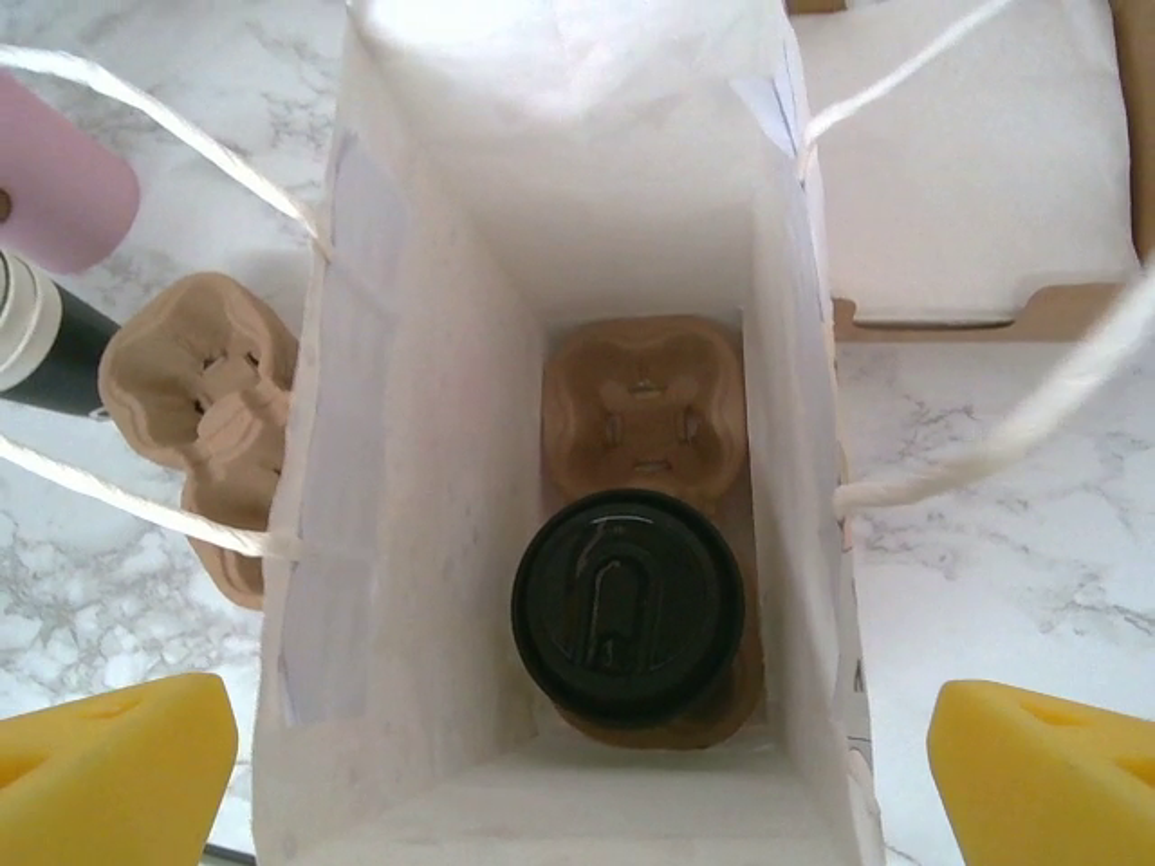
<question>If depth is the z coordinate along the optical axis, pointing away from the lens, is the depth of the brown cardboard carrier higher than that of the takeout coffee?</question>
<answer>Yes.</answer>
<question>Measuring distance in pixels from the image's bottom edge, which of the brown cardboard carrier or the takeout coffee is closer?</question>
<answer>The takeout coffee.</answer>
<question>If a function returns true when its first argument is nearer the camera, does `check(the takeout coffee, the brown cardboard carrier)` return true?</question>
<answer>Yes.</answer>
